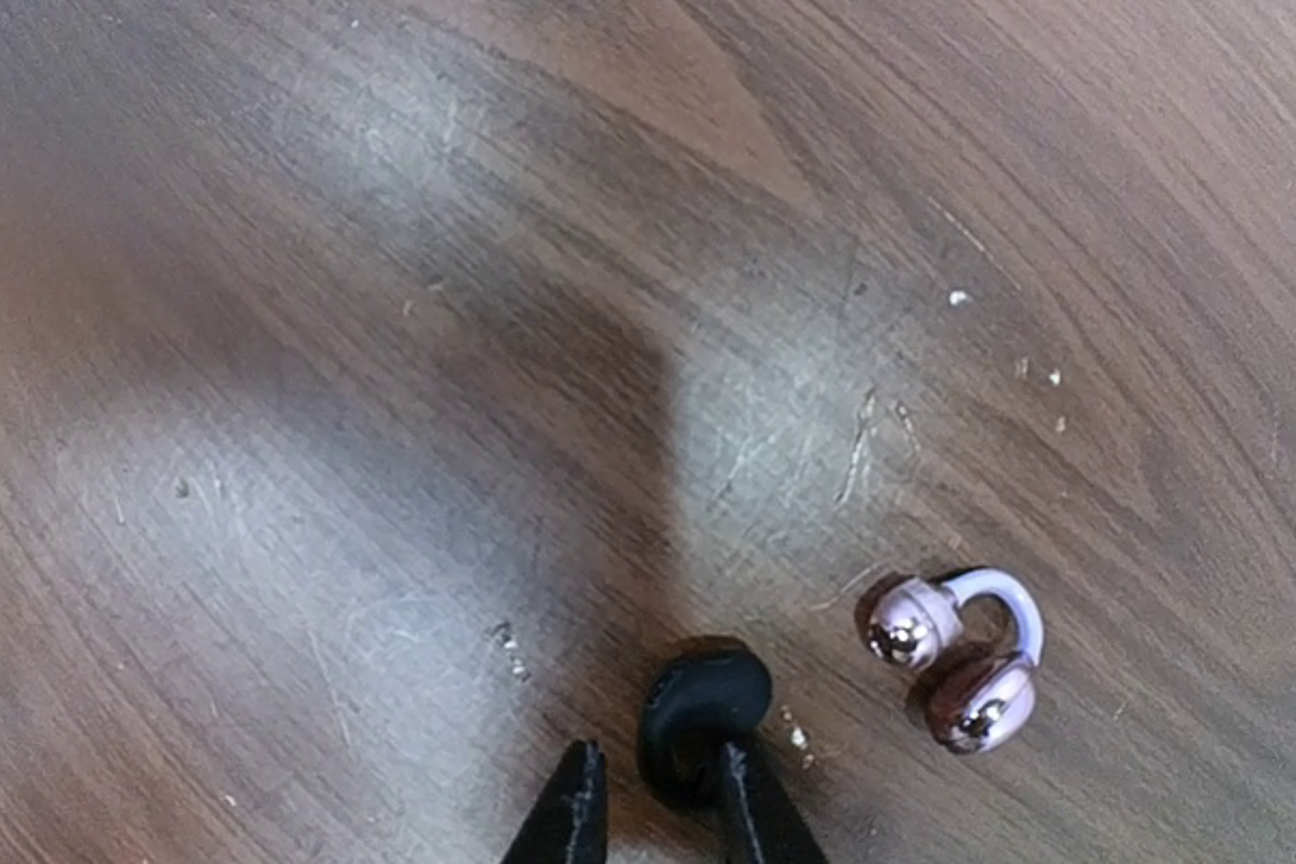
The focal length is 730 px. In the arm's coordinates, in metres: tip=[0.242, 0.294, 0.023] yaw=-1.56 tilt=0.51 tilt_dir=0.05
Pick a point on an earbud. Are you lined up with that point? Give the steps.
Earbud: pixel (979, 704)
Where the gripper would land: (663, 746)
Gap right in the image ~ 0.048 m
Gap up in the image ~ 0.006 m
Image right, in the arm's axes = (cos(yaw), sin(yaw)) = (cos(-1.56), sin(-1.56)) = (0.011, -1.000)
Image up, in the arm's axes = (-sin(yaw), cos(yaw)) = (1.000, 0.011)
Move = gap right * image right + gap up * image up = 0.048 * (0.011, -1.000) + 0.006 * (1.000, 0.011) = (0.007, -0.048) m
New position = tip + move = (0.242, 0.294) + (0.007, -0.048) = (0.249, 0.246) m
Length of the move = sqrt(0.007**2 + (-0.048)**2) = 0.049 m
Lined up (within 0.02 m)? 0.049 >= 0.02, so no
